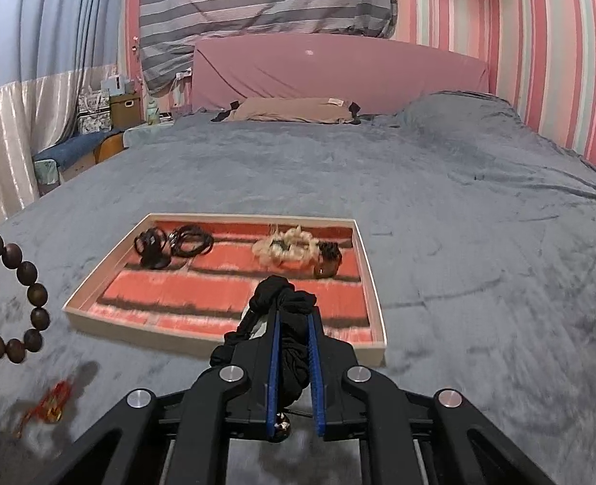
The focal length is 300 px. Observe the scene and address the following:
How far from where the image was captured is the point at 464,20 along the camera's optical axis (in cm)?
138.3

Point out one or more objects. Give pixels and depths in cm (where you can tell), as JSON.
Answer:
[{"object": "pink headboard", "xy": [338, 69], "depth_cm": 161.6}, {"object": "cream scrunchie", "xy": [287, 245], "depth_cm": 39.9}, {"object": "black scrunchie", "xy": [284, 300], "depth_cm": 12.5}, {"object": "red cord charm", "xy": [48, 404]}, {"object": "tan pillow", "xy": [290, 109], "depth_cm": 157.5}]

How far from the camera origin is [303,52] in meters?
1.603

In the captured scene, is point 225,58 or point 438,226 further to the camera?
point 225,58

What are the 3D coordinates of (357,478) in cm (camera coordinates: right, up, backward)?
(4.5, -17.0, -16.3)

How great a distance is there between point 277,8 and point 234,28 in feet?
1.039

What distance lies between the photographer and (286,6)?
1.467 m

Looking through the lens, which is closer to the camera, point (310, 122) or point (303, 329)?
point (303, 329)

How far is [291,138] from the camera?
1064 millimetres

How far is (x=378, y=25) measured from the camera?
1.484m

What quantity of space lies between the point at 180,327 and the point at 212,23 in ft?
6.725

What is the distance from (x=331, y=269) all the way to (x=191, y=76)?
6.449ft

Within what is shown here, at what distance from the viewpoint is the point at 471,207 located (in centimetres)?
56.7

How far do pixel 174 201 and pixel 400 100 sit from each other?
1590 mm

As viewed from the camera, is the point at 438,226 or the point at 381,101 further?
the point at 381,101

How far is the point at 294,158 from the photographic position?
2.722 ft

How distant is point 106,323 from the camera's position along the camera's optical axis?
24.2 centimetres

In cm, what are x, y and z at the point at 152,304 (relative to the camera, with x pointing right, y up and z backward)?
(-16.8, -7.2, -31.1)
